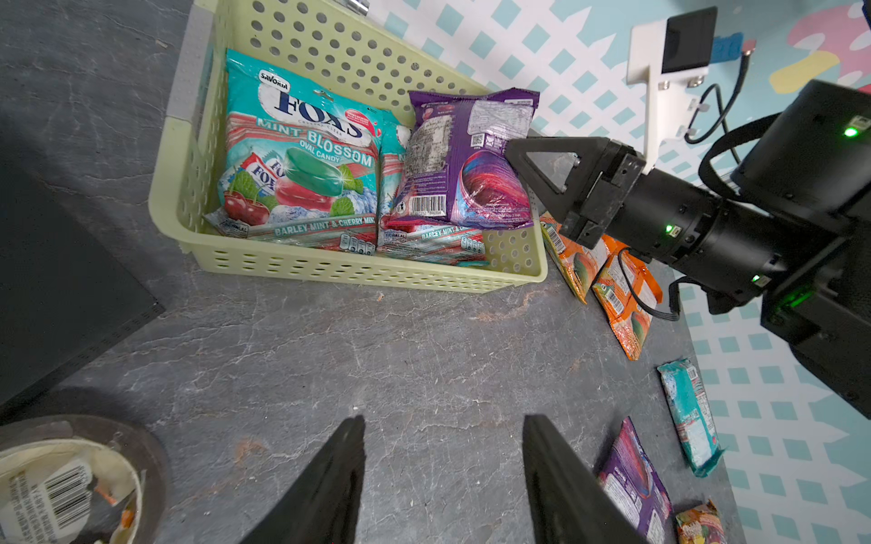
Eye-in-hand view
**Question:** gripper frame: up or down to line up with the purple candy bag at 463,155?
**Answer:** up

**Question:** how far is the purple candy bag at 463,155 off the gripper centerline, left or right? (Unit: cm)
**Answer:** 2 cm to the right

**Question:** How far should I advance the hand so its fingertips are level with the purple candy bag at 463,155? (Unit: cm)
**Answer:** ~22 cm

